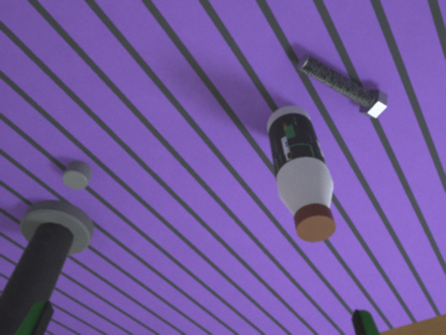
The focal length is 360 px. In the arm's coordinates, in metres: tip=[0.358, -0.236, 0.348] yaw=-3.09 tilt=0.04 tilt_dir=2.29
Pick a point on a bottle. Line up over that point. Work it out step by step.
Bottle: at (301, 173)
Where the gripper would land: (215, 42)
Gap right in the image ≈ 0.072 m
Gap up in the image ≈ -0.069 m
Image right, in the arm's axes = (cos(yaw), sin(yaw)) = (cos(-3.09), sin(-3.09)) = (-0.999, -0.052)
Image up, in the arm's axes = (-sin(yaw), cos(yaw)) = (0.052, -0.999)
Move = gap right × image right + gap up × image up = 0.072 × (-0.999, -0.052) + (-0.069) × (0.052, -0.999) = (-0.076, 0.065) m
New position = tip + move = (0.358, -0.236) + (-0.076, 0.065) = (0.282, -0.171) m
Length of the move = √((-0.076)² + 0.065²) = 0.100 m
Lined up already (within 0.02 m)? 0.100 ≥ 0.02, so no
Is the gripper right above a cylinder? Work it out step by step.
Cylinder: at (77, 174)
Where the gripper would land: (215, 42)
Gap right in the image ≈ -0.159 m
Gap up in the image ≈ -0.143 m
Image right, in the arm's axes = (cos(yaw), sin(yaw)) = (cos(-3.09), sin(-3.09)) = (-0.999, -0.052)
Image up, in the arm's axes = (-sin(yaw), cos(yaw)) = (0.052, -0.999)
Move = gap right × image right + gap up × image up = -0.159 × (-0.999, -0.052) + (-0.143) × (0.052, -0.999) = (0.151, 0.151) m
New position = tip + move = (0.358, -0.236) + (0.151, 0.151) = (0.509, -0.085) m
Length of the move = √(0.151² + 0.151²) = 0.214 m
Lined up (within 0.02 m)? 0.214 ≥ 0.02, so no
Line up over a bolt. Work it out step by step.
Bolt: at (345, 86)
Where the gripper would land: (215, 42)
Gap right in the image ≈ 0.122 m
Gap up in the image ≈ -0.035 m
Image right, in the arm's axes = (cos(yaw), sin(yaw)) = (cos(-3.09), sin(-3.09)) = (-0.999, -0.052)
Image up, in the arm's axes = (-sin(yaw), cos(yaw)) = (0.052, -0.999)
Move = gap right × image right + gap up × image up = 0.122 × (-0.999, -0.052) + (-0.035) × (0.052, -0.999) = (-0.124, 0.029) m
New position = tip + move = (0.358, -0.236) + (-0.124, 0.029) = (0.234, -0.207) m
Length of the move = √((-0.124)² + 0.029²) = 0.127 m
Lined up already (within 0.02 m)? 0.127 ≥ 0.02, so no
